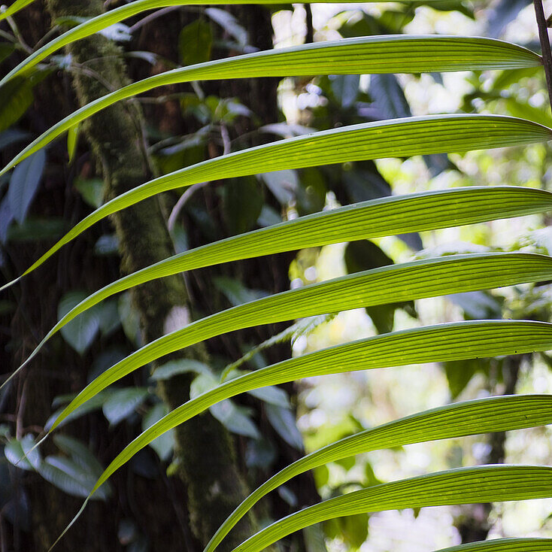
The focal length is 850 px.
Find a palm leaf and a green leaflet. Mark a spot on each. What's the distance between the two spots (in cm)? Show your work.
Palm leaf: pixel (334, 153), depth ≈ 71.0 cm
Green leaflet: pixel (318, 62), depth ≈ 68.1 cm
Offset in the image plane ≈ 6.9 cm
Depth offset = 71.0 - 68.1 = 2.9 cm
Straight-line distance = √(offset in the image plane² + depth offset²) = √(6.9² + 2.9²) = 7.5 cm
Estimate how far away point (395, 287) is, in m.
0.73
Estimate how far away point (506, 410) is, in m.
0.76
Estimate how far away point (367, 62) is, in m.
0.69
